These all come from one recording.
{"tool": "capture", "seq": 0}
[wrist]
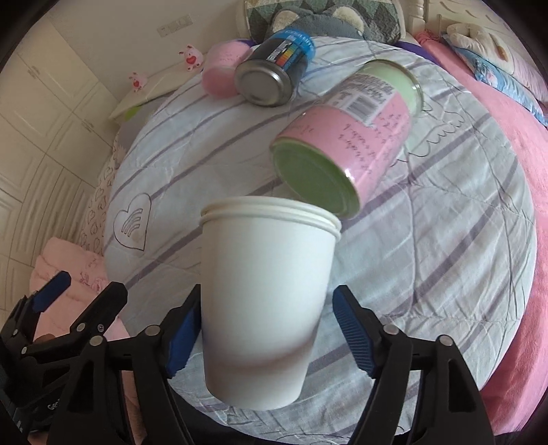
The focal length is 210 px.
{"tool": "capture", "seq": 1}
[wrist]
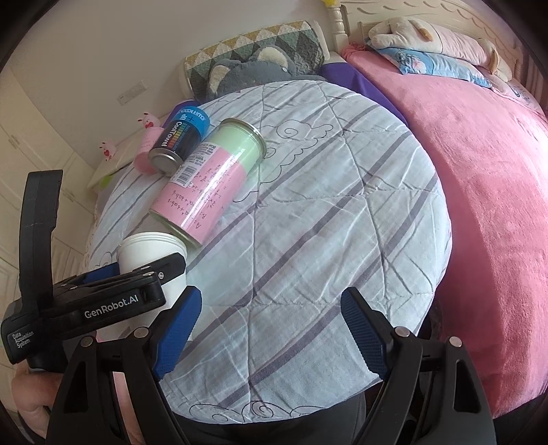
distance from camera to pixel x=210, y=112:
36.8 centimeters
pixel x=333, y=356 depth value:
12.7 centimeters
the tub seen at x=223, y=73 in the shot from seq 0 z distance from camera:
18.8 centimeters
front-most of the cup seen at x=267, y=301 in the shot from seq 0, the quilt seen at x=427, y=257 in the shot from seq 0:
The cup
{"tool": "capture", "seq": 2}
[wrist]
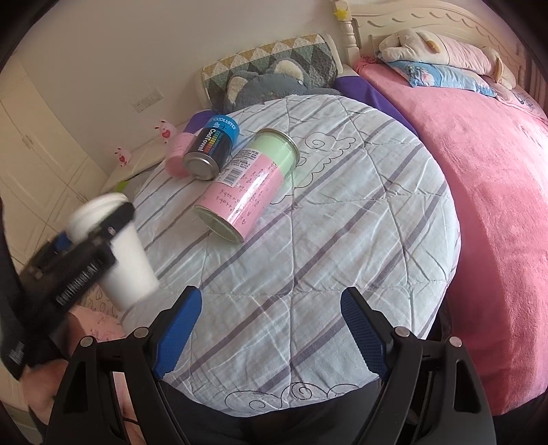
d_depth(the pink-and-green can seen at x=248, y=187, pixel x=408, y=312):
6.4 centimeters
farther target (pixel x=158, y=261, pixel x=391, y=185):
Pixel x=158, y=261
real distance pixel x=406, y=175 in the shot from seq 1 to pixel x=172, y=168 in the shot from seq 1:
29.5 centimeters
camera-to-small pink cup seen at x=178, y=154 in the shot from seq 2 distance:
32.0 centimeters
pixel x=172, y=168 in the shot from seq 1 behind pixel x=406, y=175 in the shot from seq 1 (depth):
9.2 centimeters
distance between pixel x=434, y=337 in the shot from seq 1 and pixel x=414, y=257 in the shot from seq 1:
52.5 centimeters
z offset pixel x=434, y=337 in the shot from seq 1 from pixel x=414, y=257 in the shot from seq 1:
27.4 centimeters
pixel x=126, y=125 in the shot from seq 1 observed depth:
114.6 centimeters
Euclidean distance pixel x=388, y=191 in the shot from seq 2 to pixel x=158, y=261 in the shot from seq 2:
30.3 centimeters
